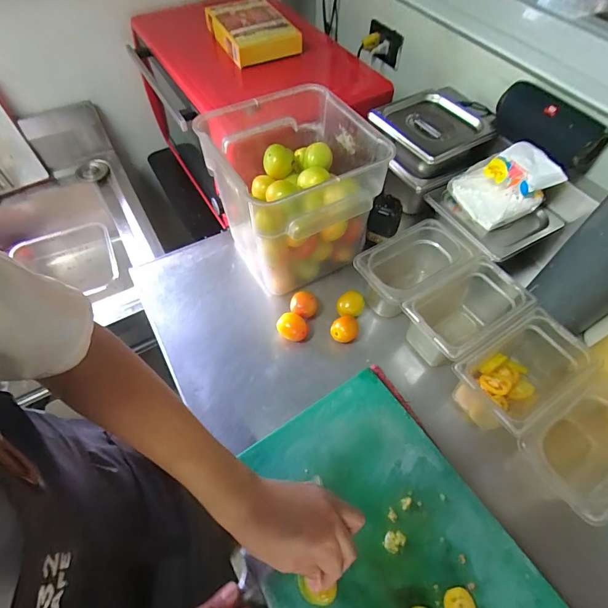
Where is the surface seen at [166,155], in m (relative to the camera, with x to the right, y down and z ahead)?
(-0.414, -0.447, 1.104)

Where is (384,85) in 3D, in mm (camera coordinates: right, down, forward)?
(155, -422, 709)

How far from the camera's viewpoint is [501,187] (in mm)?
581

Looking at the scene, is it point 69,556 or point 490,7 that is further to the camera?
point 490,7

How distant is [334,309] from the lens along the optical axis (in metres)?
0.608

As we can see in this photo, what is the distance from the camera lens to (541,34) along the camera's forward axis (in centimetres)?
81.6

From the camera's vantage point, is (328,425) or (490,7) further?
(490,7)

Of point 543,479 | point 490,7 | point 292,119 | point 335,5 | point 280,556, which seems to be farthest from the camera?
point 335,5

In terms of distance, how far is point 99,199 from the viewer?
1028 mm

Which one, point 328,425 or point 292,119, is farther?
point 292,119

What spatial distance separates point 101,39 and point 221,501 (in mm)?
1030

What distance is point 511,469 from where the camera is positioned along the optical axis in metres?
0.501

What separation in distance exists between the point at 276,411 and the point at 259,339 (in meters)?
0.123

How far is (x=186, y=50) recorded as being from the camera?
82.4cm

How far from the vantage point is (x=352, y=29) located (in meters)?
0.938

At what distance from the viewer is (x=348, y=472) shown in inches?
18.60

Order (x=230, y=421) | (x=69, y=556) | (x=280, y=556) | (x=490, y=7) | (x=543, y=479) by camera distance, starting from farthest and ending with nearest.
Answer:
(x=490, y=7), (x=230, y=421), (x=543, y=479), (x=280, y=556), (x=69, y=556)

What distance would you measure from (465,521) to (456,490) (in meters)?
0.033

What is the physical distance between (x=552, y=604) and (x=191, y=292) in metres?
0.629

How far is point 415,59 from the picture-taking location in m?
0.868

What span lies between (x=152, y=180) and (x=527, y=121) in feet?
3.275

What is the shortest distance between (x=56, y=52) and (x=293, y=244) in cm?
82.8

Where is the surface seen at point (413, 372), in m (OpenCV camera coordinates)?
(0.167, 0.104, 0.562)
